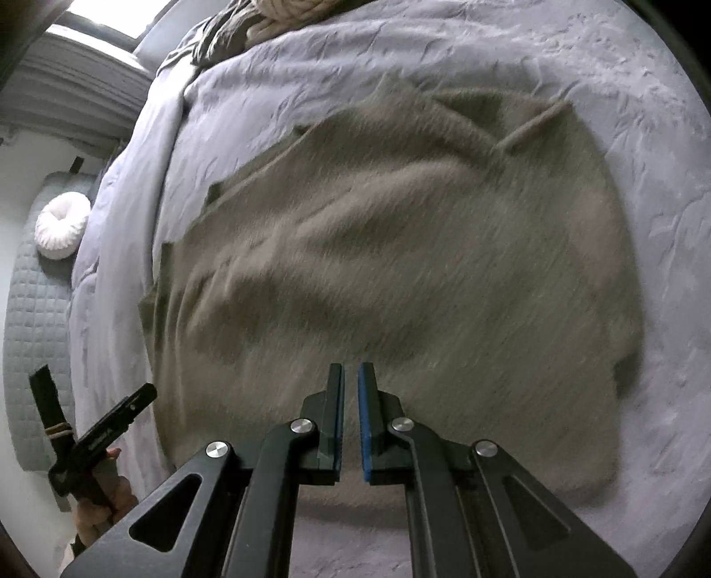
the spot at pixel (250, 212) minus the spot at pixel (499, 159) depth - 96 millimeters
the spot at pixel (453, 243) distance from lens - 144 millimeters
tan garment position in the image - (400, 276)
